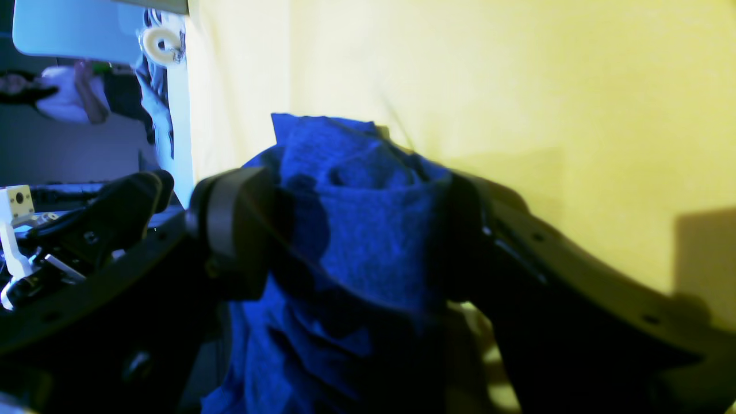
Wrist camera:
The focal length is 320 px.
Q1. Tell me: pixel [606, 107] or pixel [219, 20], which is nearer the camera? Format: JSON
A1. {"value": "pixel [606, 107]"}

Q2. Depth estimate for pixel [446, 145], please. Use inches. Format: JSON
A2. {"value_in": 4.7}

Q3. If you measured from the camera, would pixel [473, 192] or pixel [221, 76] be closer? Format: JSON
A3. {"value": "pixel [473, 192]"}

Q4. How far back from the lens is pixel [594, 146], in inches? Format: JSON
A4. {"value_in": 3.3}

Q5. How far does pixel [446, 145] sit from pixel [606, 107], in inches? Format: JSON
A5. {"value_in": 2.0}

Q6. Give the 3D distance separating pixel [594, 146] and pixel [16, 168]. Use inches. Format: JSON
A6. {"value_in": 120.3}

Q7. i need the depth for pixel [16, 168]
Use inches. Format: JSON
A7. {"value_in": 79.5}

